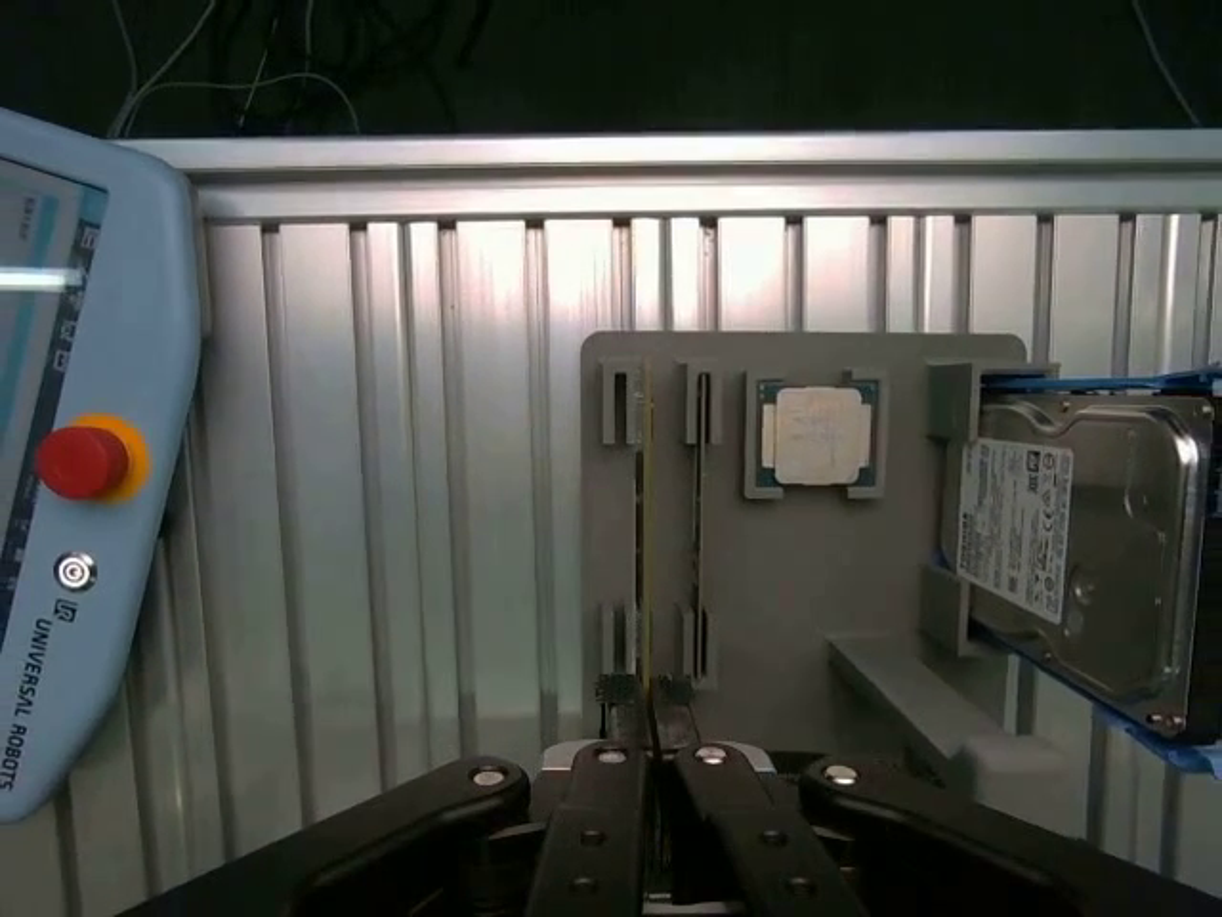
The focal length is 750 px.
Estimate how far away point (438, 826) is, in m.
0.09
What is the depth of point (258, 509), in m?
0.35
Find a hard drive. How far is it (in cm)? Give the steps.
Location: (1083, 530)
Opposite edges: (1081, 394), (1081, 690)
Apparent size = 690 - 394 = 296 px
True size ≈ 10.1 cm
Depth = focal length · true size / apparent size = 750 · 10.1 / 296 = 25.6 cm
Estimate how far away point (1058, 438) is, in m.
0.26
